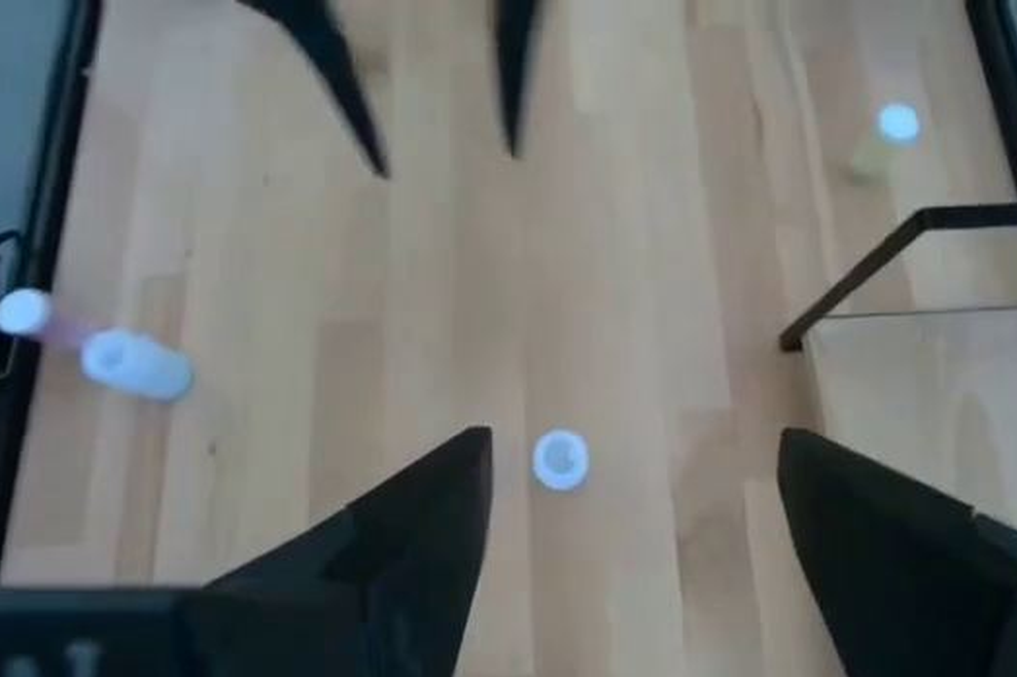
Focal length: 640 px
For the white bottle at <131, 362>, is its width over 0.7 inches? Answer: Yep.
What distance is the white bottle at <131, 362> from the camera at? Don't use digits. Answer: Fifteen inches.
